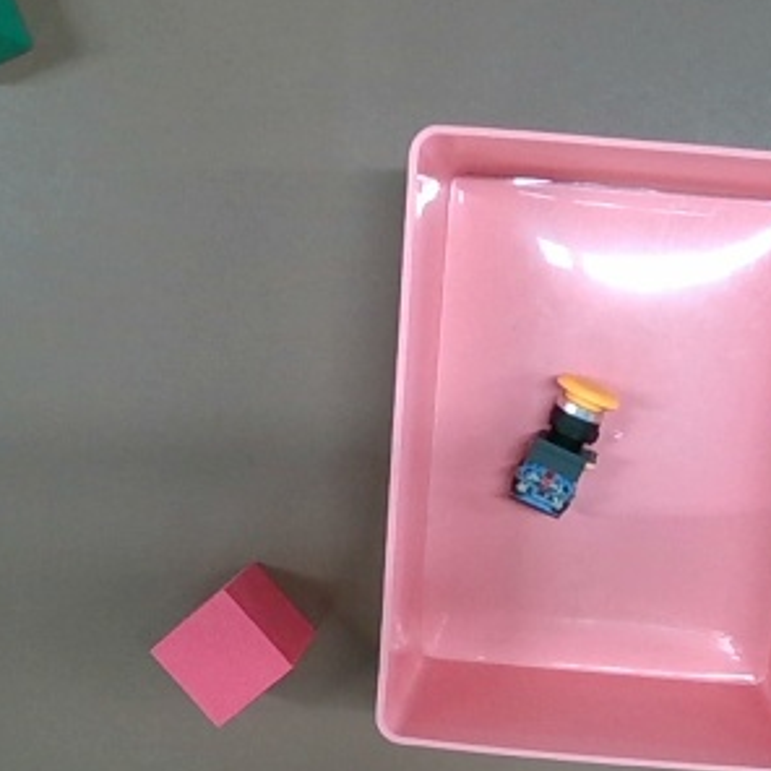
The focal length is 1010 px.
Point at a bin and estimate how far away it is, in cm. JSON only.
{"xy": [652, 149], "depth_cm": 48.1}
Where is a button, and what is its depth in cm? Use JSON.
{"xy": [563, 457], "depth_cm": 58.3}
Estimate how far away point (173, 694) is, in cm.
65.0
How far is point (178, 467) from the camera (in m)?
0.624
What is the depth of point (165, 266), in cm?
60.3
